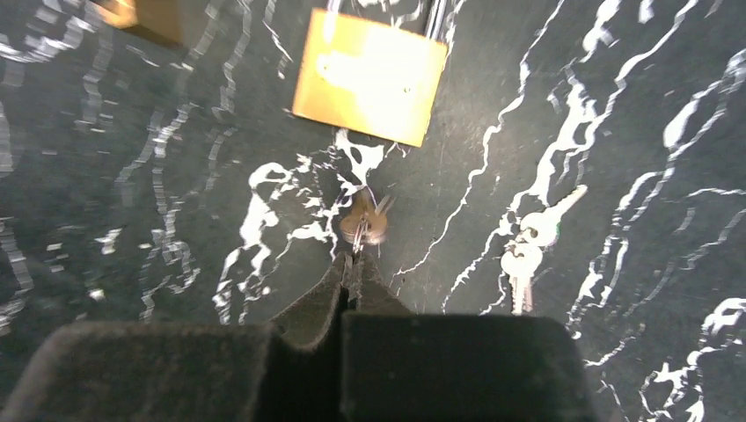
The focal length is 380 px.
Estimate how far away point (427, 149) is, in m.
0.207
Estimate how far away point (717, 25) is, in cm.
19.7
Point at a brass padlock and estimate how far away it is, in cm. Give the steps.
Location: (371, 66)
Endpoints: (305, 46), (439, 75)
Span in pixels = sqrt((439 - 305)^2 + (75 - 46)^2) = 137 px
Physical span ≈ 6.6 cm
Depth = focal length * physical span / span in pixels = 380 * 6.6 / 137 = 18.3 cm
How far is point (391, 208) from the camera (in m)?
0.214
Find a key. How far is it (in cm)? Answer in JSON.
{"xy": [539, 223], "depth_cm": 21.8}
